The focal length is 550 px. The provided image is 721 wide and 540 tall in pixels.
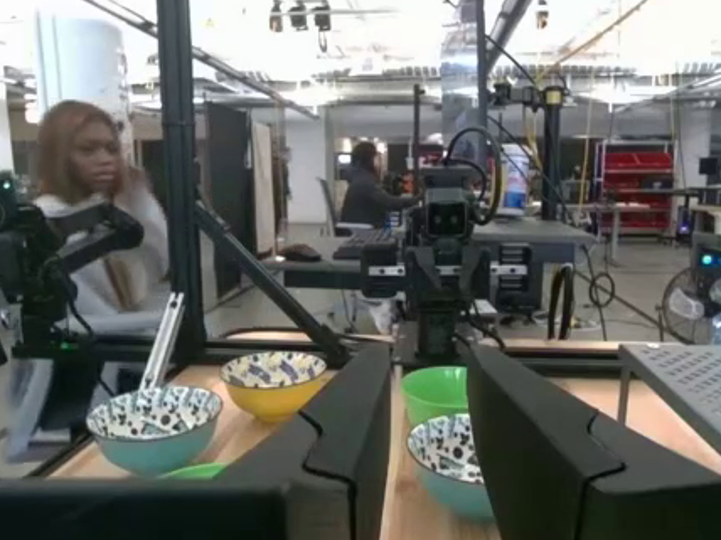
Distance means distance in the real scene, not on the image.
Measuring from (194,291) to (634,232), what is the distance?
4.550m

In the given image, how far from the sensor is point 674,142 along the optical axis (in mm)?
4338

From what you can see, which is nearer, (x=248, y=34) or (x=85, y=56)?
(x=85, y=56)

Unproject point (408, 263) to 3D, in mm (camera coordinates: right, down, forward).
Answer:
(53, -7, 593)

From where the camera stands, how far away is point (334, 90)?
4322mm

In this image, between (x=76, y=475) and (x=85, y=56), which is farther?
(x=85, y=56)

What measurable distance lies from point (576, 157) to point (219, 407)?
4.343 meters

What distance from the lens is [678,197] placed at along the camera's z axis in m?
4.391

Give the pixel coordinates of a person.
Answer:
(88, 201)

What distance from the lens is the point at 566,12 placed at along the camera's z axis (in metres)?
3.796

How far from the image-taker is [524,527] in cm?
7.6

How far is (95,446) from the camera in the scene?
56.4 centimetres

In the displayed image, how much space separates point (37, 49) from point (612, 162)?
400.0 centimetres

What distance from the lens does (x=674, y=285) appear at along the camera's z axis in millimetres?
3213

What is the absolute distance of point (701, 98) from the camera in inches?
166.47

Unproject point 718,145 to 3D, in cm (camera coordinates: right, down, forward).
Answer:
(292.2, -101.7, 433.3)

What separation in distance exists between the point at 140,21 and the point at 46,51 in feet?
4.295
